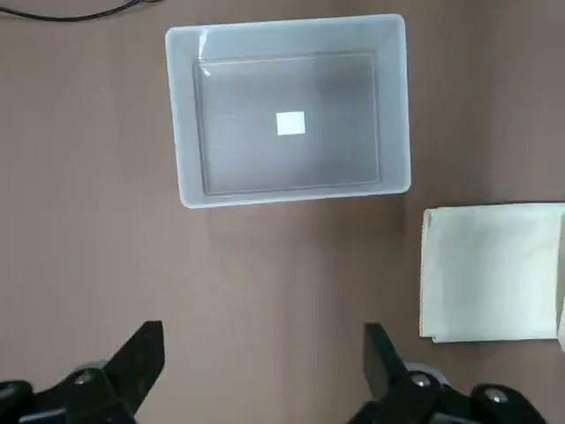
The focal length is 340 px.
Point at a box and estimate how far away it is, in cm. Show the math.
Position in the image: (288, 196)
Opposite edges: (172, 119), (408, 101)
Apparent size = √((408 − 172)² + (119 − 101)²) = 237 px
Actual size ≈ 32.7 cm
Depth = focal length × actual size / apparent size = 340 × 32.7 / 237 = 46.9 cm
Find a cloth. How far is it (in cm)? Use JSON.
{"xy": [491, 269], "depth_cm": 59.2}
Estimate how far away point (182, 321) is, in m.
0.595
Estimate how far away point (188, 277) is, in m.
0.587
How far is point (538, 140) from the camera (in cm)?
57.9
